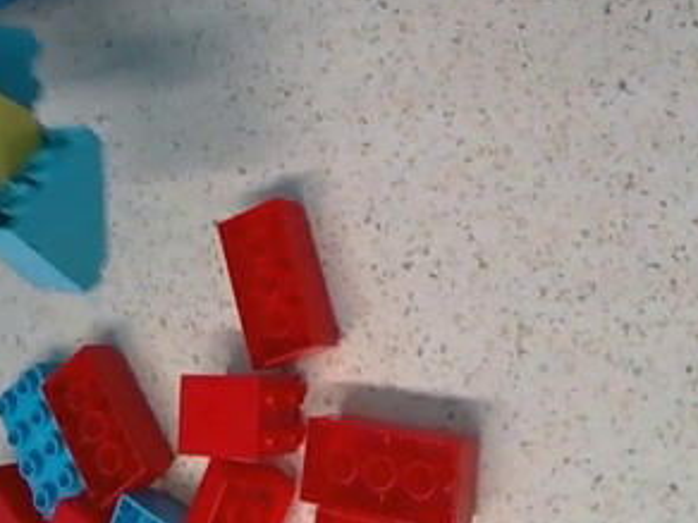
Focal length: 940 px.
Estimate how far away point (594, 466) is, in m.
0.333
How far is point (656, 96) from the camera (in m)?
0.348
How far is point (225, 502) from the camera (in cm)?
36.0
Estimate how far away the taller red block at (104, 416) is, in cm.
42.6
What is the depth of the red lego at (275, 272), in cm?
38.7
